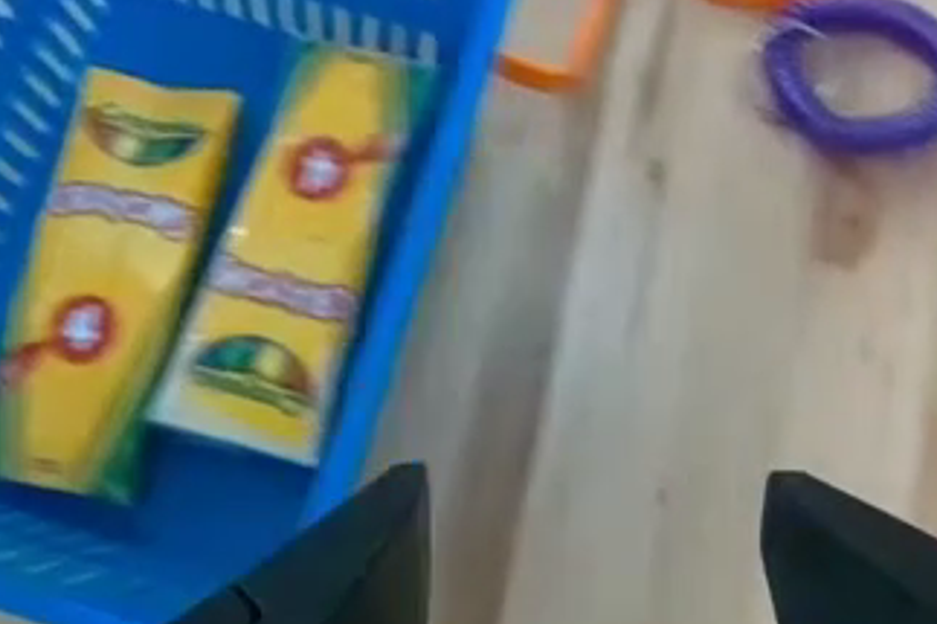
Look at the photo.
Query: Suppose someone rolled the yellow pack located at (134, 193) directly at the purple coil located at (836, 15). Would it head toward the left or right of the photo?
Result: right
Query: Starting a slow downward pan at the top of the picture, which would a viewer see before the other: the yellow pack located at (134, 193) or the purple coil located at (836, 15)?
Result: the purple coil
Query: If this image were projected onto a thin translucent screen, which side of the purple coil located at (836, 15) would the yellow pack located at (134, 193) seem to be on, right or left, to someone standing beside the projector?
Result: left
